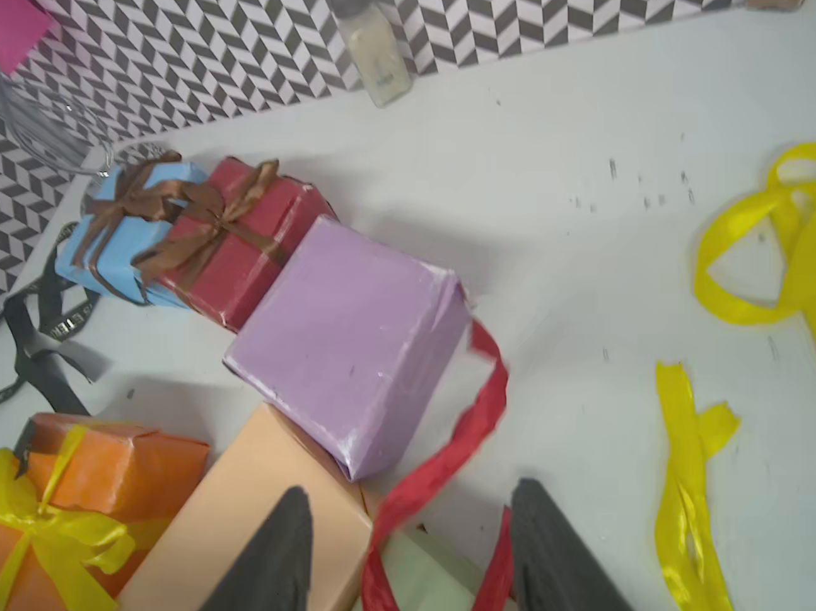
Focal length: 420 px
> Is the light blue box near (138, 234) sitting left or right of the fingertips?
Left.
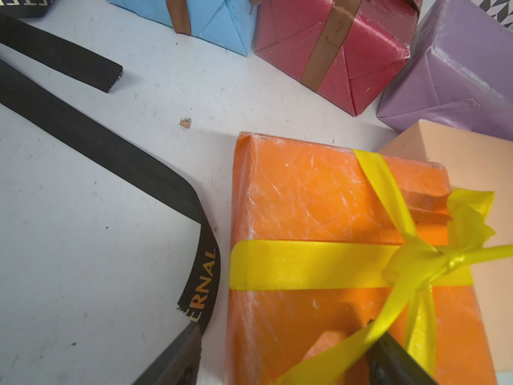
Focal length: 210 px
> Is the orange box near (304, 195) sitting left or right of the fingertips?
Right.
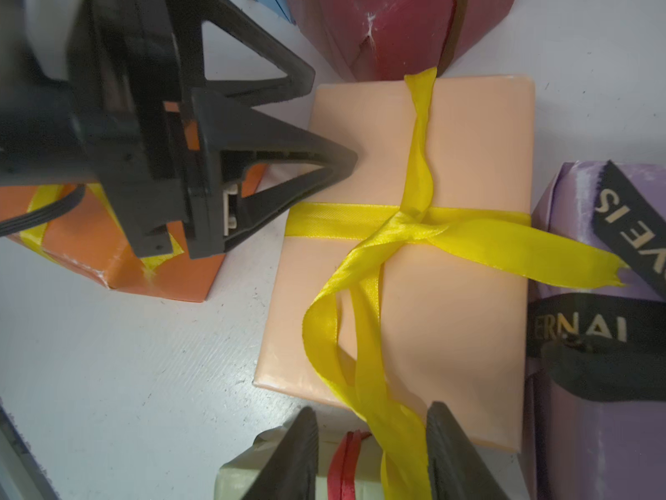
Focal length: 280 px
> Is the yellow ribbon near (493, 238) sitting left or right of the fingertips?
Right.
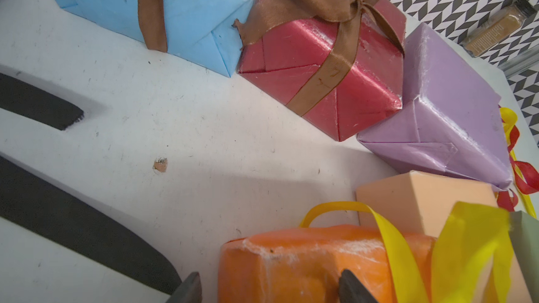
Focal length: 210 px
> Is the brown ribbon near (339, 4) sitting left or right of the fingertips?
Right.
